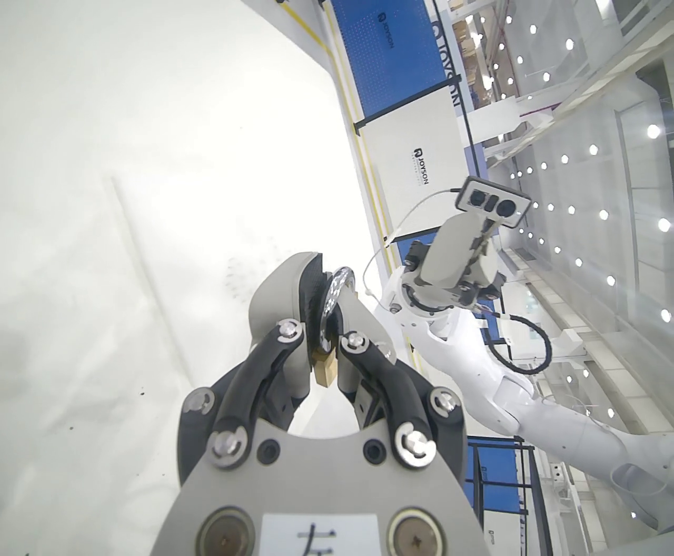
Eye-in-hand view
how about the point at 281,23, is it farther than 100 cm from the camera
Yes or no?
yes
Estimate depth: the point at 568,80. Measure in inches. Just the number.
153.9
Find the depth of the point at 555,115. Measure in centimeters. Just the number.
433.2
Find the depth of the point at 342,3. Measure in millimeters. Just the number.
2637
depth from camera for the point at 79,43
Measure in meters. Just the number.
0.159
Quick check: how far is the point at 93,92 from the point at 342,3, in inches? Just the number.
152.9
